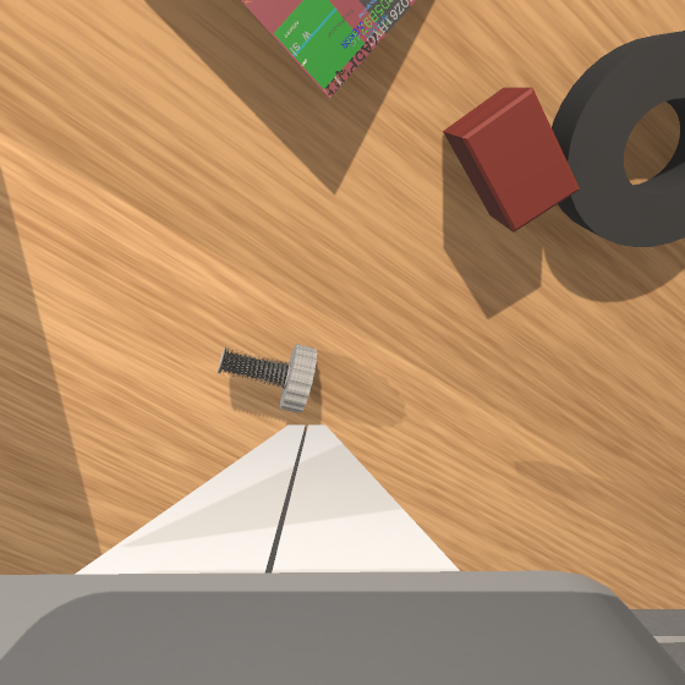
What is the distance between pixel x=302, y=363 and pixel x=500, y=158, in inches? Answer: 4 inches.
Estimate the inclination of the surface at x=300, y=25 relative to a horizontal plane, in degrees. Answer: 20 deg.
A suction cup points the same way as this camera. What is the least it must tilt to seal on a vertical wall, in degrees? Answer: 63 deg.
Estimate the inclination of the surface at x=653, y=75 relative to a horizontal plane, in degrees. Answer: 0 deg.
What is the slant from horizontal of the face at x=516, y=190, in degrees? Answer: 0 deg.
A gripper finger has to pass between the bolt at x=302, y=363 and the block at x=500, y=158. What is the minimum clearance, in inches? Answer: 4 inches.
